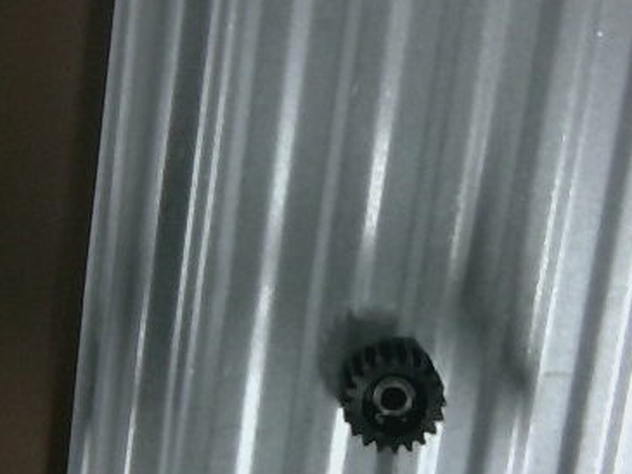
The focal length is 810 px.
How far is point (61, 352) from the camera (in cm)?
17.4
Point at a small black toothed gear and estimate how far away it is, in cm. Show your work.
Position in the image: (392, 388)
Edges: (367, 347), (414, 441)
Span in the image = √((414 - 367)² + (441 - 347)²) = 105 px
Physical span ≈ 2.1 cm
Distance from the camera = focal length × physical span / span in the image = 810 × 2.1 / 105 = 16.2 cm
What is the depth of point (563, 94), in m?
0.172
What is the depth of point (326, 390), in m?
0.176
